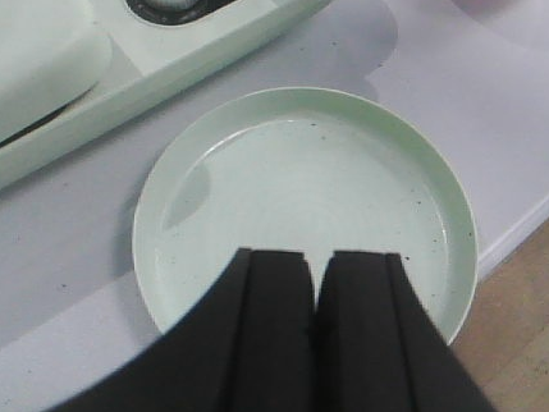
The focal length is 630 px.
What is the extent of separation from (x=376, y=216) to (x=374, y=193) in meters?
0.01

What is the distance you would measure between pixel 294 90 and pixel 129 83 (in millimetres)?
100

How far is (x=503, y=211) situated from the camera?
37.8cm

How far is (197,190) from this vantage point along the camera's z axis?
0.36 meters

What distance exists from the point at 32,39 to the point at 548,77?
333 millimetres

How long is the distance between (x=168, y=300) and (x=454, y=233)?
0.532 ft

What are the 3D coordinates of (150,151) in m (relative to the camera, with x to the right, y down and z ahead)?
(-0.074, -0.033, 0.379)

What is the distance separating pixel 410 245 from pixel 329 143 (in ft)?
0.26

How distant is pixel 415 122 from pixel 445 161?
50 millimetres

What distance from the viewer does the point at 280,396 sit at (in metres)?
0.08

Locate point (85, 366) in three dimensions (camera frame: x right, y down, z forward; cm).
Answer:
(-9.2, 7.8, 32.5)

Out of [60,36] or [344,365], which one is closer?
[344,365]

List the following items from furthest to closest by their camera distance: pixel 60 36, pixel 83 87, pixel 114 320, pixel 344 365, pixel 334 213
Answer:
pixel 334 213 > pixel 114 320 > pixel 83 87 > pixel 60 36 > pixel 344 365

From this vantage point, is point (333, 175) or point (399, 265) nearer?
point (399, 265)

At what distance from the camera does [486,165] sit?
391 mm

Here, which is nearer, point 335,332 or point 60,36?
point 335,332

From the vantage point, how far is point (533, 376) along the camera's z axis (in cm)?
117.3

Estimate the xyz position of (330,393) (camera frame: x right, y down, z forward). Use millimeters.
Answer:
(7, 23, 81)

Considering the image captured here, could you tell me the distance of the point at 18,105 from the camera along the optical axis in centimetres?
28.7

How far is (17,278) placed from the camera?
0.34m

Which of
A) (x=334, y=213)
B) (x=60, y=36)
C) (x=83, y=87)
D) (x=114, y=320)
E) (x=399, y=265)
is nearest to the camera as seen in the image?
(x=399, y=265)

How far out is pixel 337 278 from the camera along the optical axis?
10.4 cm

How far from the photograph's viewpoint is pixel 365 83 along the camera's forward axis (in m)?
0.41
